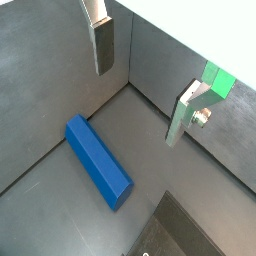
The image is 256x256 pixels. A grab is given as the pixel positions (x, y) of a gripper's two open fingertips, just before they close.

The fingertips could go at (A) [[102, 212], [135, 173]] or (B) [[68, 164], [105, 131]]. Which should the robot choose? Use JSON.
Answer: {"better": "B", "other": "off_balance"}

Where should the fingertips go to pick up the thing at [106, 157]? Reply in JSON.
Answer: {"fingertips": [[81, 177], [111, 146]]}

